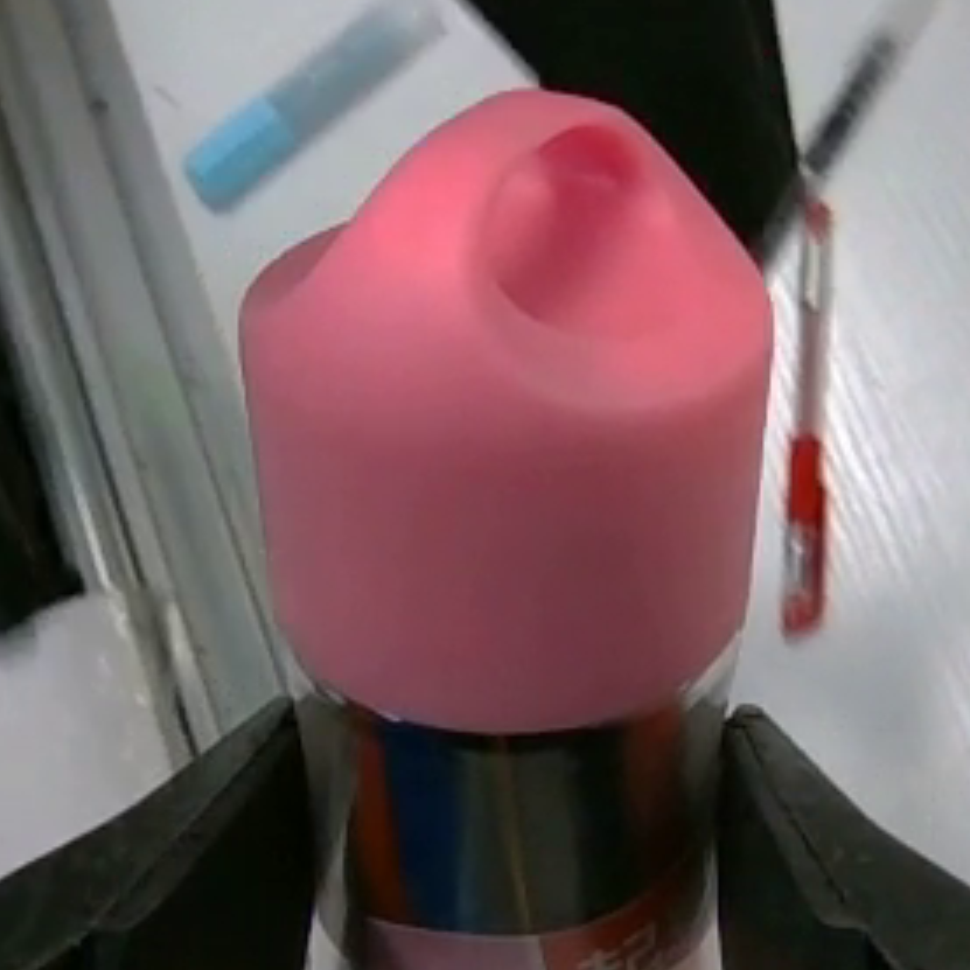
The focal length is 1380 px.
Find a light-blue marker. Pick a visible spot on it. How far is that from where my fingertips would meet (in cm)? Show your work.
Where the fingertips would meet: at (516, 734), depth ≈ 14.9 cm
Light-blue marker: at (348, 68), depth ≈ 53.9 cm
Ahead = object depth − fingertip depth = 53.9 − 14.9 = 39.0 cm
Right of the fingertips ≈ -8.1 cm
Down from the fingertips ≈ -21.1 cm
Straight-line distance = √(ahead² + right² + down²) = √(39.0² + (-8.1)² + (-21.1)²) = 45.1 cm
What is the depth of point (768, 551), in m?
0.452
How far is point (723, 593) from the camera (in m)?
0.125
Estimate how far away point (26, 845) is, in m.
0.506
